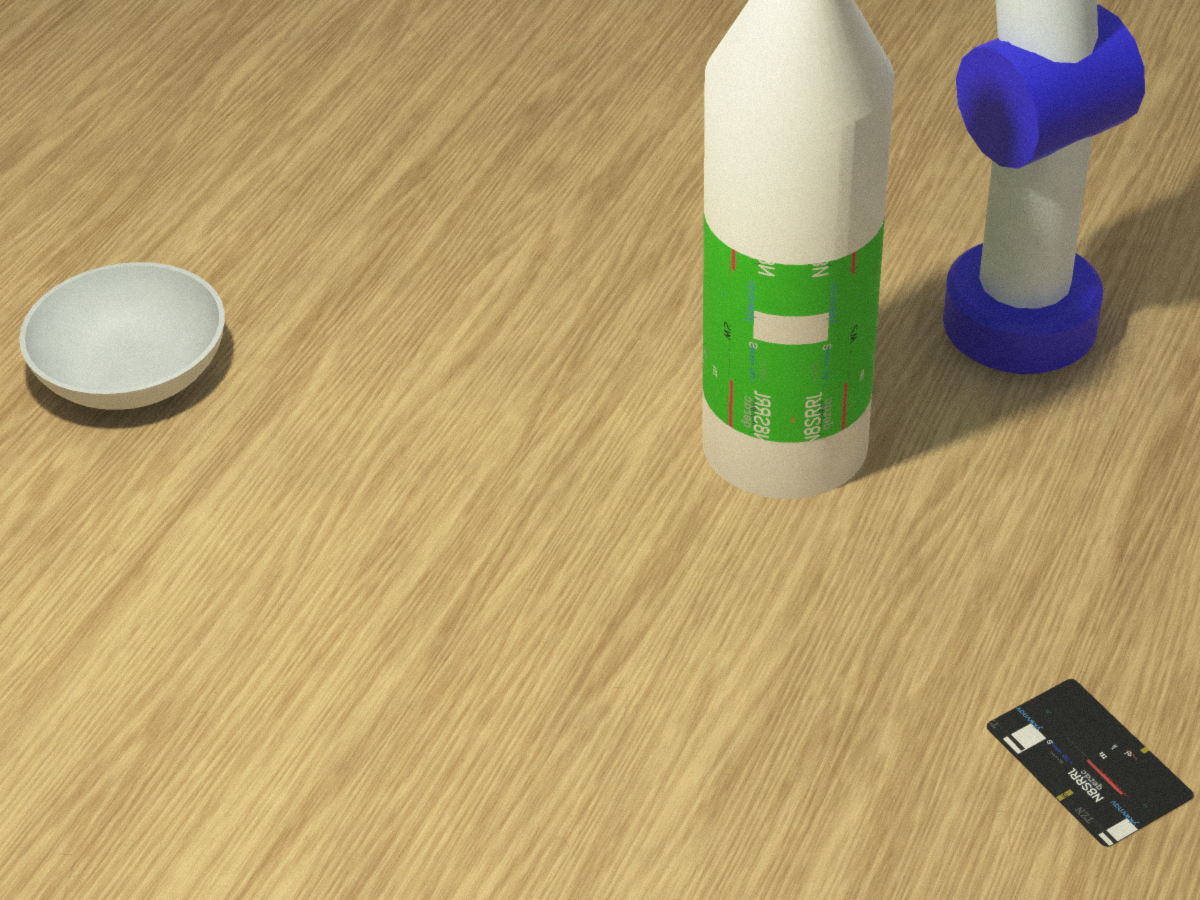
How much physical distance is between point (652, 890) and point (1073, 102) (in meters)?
0.445

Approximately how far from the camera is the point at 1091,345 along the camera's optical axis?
1297mm

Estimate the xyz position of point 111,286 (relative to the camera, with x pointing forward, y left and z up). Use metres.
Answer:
(1.328, 0.275, 0.092)

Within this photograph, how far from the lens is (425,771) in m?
1.097

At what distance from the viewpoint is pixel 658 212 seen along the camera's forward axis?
4.605 feet

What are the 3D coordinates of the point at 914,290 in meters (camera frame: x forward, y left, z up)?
(1.345, -0.179, 0.091)

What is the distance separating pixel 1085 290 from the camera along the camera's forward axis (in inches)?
50.63

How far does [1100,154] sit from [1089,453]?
0.881 ft

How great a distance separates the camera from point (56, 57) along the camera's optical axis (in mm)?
1541

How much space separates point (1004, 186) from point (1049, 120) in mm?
68

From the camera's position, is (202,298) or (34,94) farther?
(34,94)

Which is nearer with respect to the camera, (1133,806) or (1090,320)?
(1133,806)

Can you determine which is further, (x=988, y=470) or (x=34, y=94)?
(x=34, y=94)

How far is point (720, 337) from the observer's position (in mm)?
1173

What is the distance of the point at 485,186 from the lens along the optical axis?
142.7 centimetres

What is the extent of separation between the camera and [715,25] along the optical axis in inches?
60.98

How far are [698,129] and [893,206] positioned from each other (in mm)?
140
